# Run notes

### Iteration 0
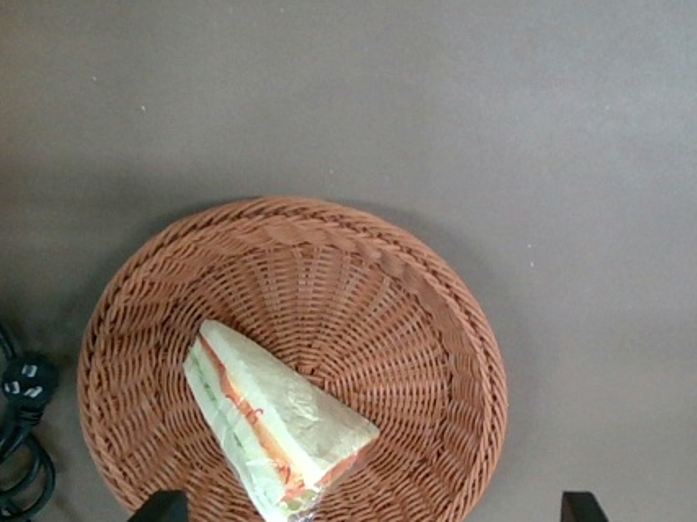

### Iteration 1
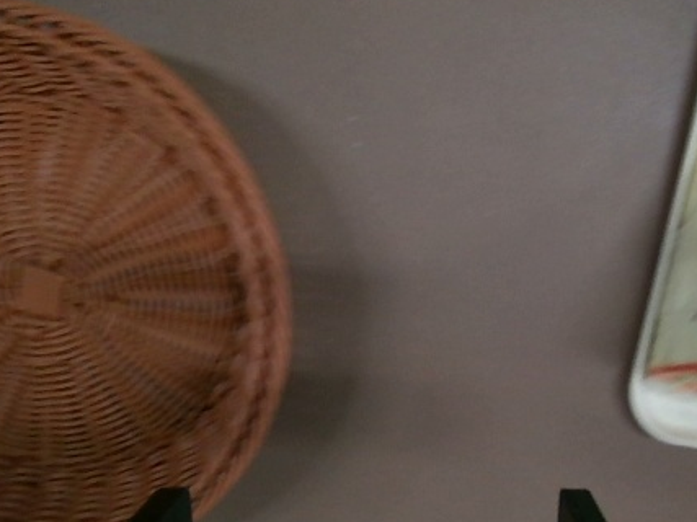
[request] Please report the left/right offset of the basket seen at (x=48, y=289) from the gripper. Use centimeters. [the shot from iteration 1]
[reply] left: 19.8 cm
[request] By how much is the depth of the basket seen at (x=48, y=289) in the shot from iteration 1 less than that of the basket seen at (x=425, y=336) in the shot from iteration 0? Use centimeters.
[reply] 12.1 cm
